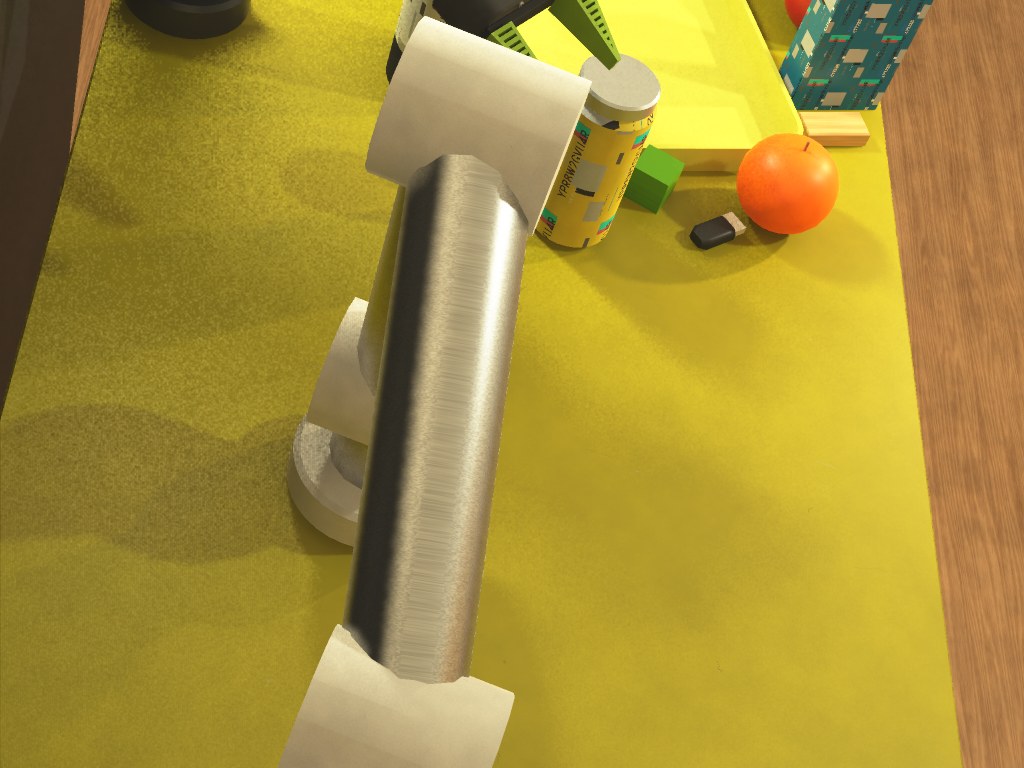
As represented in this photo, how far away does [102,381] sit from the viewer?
1324 mm

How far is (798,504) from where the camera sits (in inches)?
55.51

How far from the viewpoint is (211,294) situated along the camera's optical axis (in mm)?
1397

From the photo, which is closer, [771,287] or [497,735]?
[497,735]

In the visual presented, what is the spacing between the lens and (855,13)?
1612 millimetres

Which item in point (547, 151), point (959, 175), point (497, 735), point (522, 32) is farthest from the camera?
point (959, 175)

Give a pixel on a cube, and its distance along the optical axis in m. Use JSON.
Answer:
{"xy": [653, 179], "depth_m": 1.543}

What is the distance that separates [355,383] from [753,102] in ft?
2.022

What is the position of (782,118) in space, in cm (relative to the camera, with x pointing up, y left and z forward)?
(22.8, -23.2, 166.5)

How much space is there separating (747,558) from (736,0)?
597mm

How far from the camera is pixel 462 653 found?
3.105ft

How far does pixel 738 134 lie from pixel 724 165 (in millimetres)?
49

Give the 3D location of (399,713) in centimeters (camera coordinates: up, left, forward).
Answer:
(-15.5, 5.3, 91.5)

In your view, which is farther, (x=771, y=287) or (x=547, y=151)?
(x=771, y=287)

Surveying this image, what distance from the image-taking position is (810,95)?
1681 mm

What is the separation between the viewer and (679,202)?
1.581 metres

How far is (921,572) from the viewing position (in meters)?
1.398

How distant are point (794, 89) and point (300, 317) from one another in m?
0.523

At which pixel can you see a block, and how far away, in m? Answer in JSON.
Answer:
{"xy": [835, 128], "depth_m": 1.665}
